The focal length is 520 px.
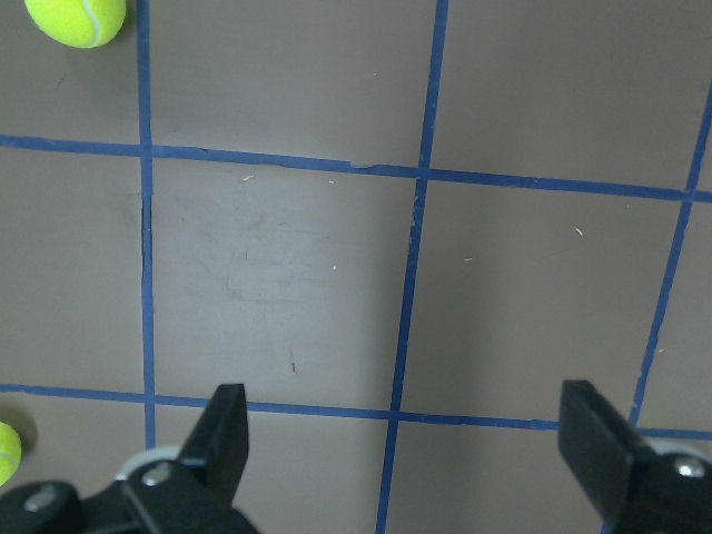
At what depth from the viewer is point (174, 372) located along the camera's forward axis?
1.622 ft

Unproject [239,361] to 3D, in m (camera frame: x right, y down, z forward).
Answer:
(-0.119, 0.091, 0.493)

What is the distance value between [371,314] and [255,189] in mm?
153

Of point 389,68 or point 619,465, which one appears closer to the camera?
point 619,465

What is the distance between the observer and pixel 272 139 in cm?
44.0

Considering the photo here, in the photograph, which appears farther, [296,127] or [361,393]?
[361,393]

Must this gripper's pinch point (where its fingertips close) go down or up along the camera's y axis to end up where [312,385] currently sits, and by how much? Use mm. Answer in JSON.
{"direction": "down", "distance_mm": 77}

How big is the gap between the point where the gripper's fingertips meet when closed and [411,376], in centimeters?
35.0

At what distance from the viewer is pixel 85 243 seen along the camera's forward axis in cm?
46.1

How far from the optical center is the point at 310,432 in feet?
1.686

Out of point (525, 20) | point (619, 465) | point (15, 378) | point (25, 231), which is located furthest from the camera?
point (15, 378)

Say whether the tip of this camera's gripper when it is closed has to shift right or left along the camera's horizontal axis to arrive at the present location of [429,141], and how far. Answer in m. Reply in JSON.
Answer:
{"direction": "right", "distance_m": 0.044}

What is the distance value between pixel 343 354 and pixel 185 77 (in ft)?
0.913

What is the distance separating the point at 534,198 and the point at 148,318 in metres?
0.366

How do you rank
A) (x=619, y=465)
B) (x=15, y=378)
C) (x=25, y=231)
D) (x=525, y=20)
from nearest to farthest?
(x=619, y=465) < (x=525, y=20) < (x=25, y=231) < (x=15, y=378)

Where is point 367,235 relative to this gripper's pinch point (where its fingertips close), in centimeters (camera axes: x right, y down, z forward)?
(-0.9, -6.5, 30.4)

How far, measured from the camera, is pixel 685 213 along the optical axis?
464 mm

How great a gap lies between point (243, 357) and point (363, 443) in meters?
0.147

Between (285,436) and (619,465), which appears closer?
(619,465)

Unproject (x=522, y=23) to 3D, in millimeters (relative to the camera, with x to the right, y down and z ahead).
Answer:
(127, -195, 420)

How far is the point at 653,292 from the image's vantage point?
0.483 m

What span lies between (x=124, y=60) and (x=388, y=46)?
0.215 m

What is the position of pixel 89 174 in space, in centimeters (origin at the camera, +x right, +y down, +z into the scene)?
(-23.6, -7.8, 44.5)

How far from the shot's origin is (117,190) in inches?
17.67

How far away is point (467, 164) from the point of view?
1.471 ft

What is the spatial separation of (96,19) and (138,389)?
0.323 m

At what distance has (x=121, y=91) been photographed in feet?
1.405
